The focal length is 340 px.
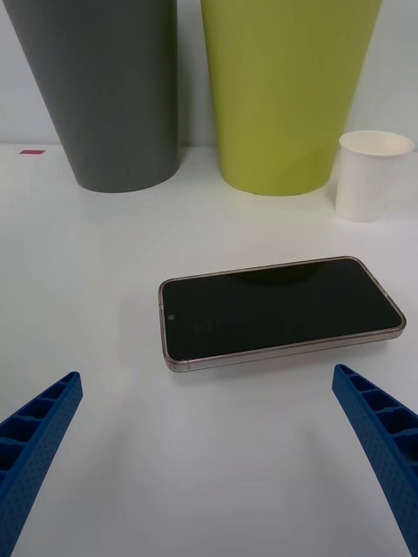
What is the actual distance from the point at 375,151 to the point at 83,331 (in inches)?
13.88

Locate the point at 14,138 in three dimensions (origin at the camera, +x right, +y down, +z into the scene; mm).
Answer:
(-371, -270, 648)

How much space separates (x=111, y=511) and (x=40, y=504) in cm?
4.0

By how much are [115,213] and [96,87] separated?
14.1 centimetres

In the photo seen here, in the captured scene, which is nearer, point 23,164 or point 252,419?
point 252,419

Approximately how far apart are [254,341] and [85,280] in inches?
7.45

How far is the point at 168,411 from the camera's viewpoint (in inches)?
8.86

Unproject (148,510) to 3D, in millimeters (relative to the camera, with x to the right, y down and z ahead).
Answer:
(-32, 125, 182)

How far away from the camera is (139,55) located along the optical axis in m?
0.370

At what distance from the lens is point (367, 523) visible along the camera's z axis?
174mm

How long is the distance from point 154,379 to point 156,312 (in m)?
0.067

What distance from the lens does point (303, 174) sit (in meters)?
0.425

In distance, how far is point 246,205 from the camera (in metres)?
0.426

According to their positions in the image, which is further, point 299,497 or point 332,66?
point 332,66

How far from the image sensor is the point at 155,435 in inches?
8.39

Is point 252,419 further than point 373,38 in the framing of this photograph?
No

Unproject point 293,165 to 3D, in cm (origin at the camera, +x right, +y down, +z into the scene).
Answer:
(10.3, -13.8, 41.3)

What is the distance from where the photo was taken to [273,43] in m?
0.324

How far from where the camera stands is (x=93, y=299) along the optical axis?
0.309 m

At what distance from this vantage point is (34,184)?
505mm

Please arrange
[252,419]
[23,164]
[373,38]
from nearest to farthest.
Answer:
[252,419]
[373,38]
[23,164]

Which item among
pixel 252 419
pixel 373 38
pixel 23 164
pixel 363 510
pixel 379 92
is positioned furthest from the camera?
pixel 23 164

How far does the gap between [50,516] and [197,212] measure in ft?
1.060
